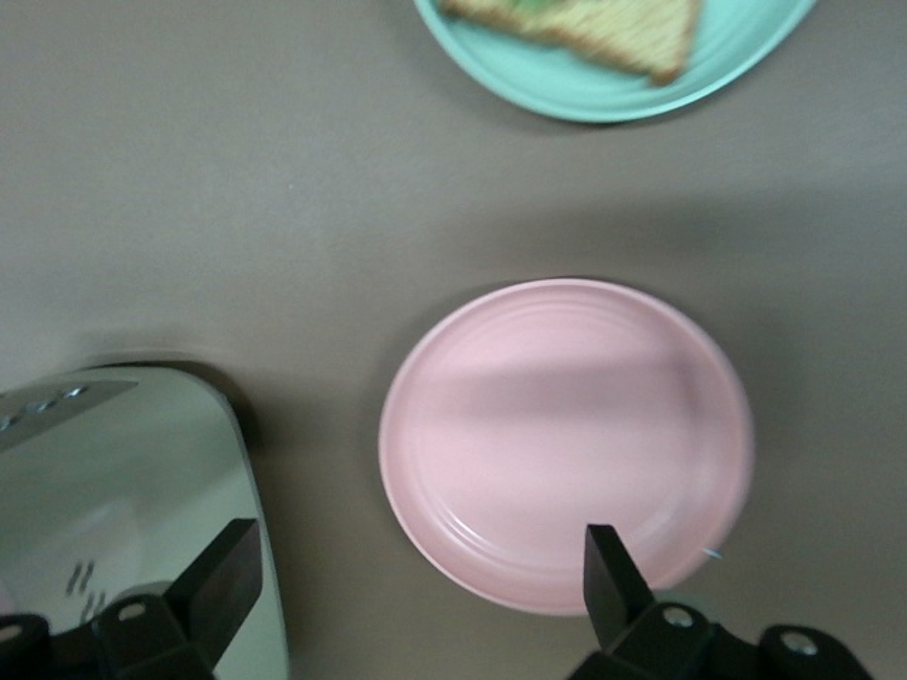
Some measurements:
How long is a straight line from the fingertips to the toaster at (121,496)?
14.2 centimetres.
